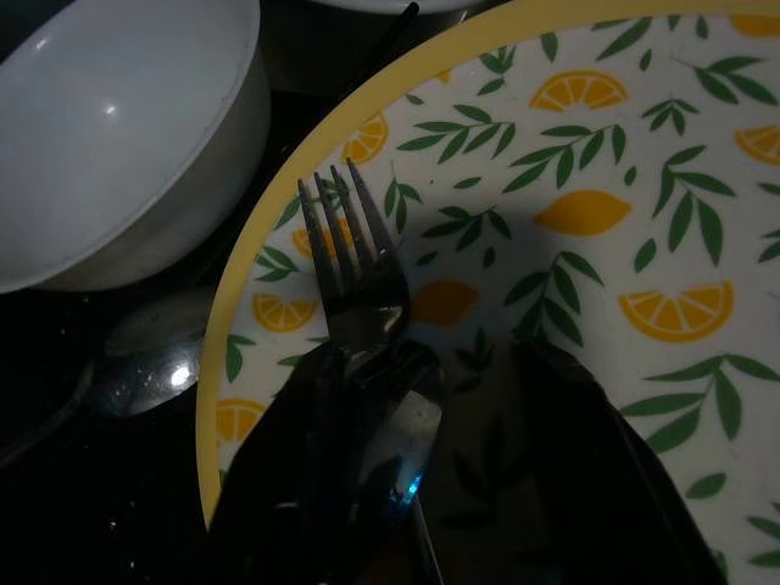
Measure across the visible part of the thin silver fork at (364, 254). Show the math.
Physical size ≈ 2.0 cm
Edge pixels: (315, 265), (392, 248)
Apparent size = √((392 − 315)² + (265 − 248)²) = 79 px
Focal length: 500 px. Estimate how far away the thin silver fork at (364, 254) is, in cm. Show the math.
Depth = focal length × physical size ÷ apparent size = 500 × 2.0 ÷ 79 = 12.7 cm
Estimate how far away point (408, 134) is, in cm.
13.9
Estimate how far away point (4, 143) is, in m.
0.222
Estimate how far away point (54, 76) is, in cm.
24.5
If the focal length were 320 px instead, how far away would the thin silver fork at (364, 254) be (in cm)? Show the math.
Depth = focal length × physical size ÷ apparent size = 320 × 2.0 ÷ 79 = 8.1 cm
